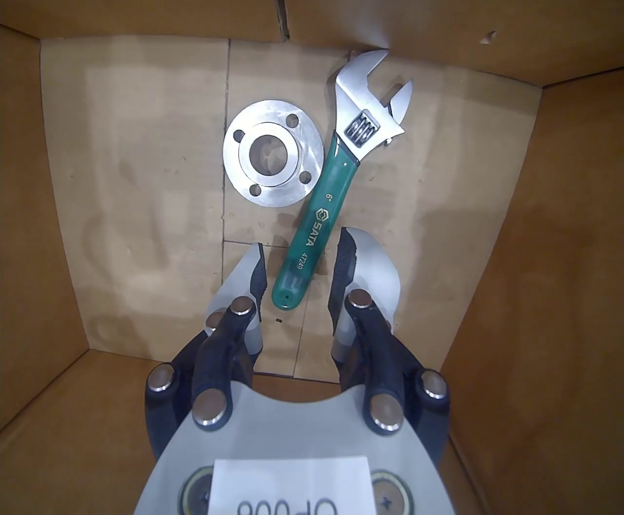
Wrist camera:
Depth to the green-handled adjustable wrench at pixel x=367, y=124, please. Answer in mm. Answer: Looks like 113 millimeters.
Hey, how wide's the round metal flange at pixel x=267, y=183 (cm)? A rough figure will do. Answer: 5 centimeters, roughly.
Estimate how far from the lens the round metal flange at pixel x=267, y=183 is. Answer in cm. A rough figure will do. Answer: It's 13 centimeters away.
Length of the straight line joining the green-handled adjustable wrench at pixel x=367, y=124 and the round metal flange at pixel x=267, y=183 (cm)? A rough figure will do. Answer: Roughly 6 centimeters in a straight line.
